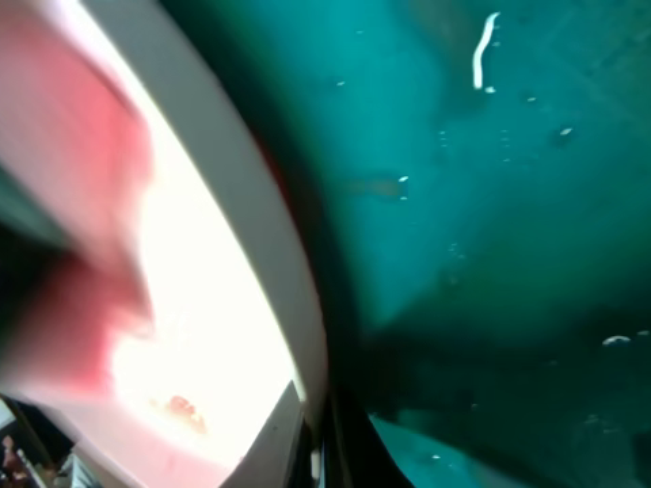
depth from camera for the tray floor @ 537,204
about 5.7 cm
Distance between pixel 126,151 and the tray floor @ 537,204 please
about 8.2 cm
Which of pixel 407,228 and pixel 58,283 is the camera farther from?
pixel 58,283
